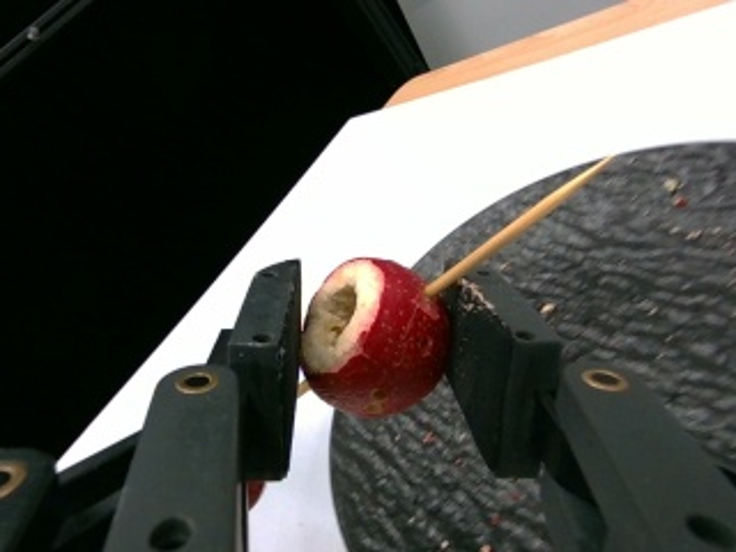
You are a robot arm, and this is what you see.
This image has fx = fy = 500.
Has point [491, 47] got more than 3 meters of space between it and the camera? Nope.
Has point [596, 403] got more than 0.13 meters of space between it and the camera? Nope.
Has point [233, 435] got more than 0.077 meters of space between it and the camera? Nope.
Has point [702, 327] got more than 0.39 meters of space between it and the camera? Nope.
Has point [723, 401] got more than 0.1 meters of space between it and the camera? Yep.
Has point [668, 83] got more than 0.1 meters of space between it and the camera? Yep.
